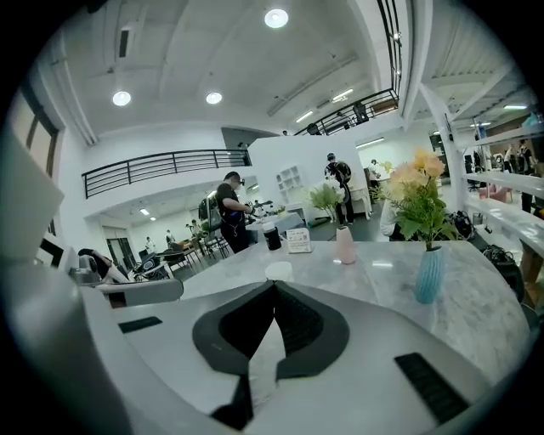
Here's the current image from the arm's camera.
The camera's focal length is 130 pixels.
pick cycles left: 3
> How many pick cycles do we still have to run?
3 pick cycles
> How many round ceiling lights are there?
There are three round ceiling lights.
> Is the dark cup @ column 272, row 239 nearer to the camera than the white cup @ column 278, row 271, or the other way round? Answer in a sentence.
Between the dark cup @ column 272, row 239 and the white cup @ column 278, row 271, the nearer to the camera turns out to be the white cup.
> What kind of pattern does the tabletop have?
It has a grey-veined, marble-like pattern on white.
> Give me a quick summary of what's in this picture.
A fisheye view over a gripper facing a table with vases of flowers and a few small items, in a bright, high-ceilinged room with people in the background.
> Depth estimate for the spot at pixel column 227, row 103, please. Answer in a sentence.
Seen from the camera, the spot at pixel column 227, row 103 lies at a depth of 4.02 m.
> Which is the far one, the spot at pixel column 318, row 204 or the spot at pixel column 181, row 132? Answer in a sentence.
Seen from the camera, of the spot at pixel column 318, row 204 and the spot at pixel column 181, row 132 the further one is the spot at pixel column 181, row 132.
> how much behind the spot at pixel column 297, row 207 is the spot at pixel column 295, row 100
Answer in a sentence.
From the viewpoint, the spot at pixel column 295, row 100 is farther than the spot at pixel column 297, row 207 by approximately 0.87 m.
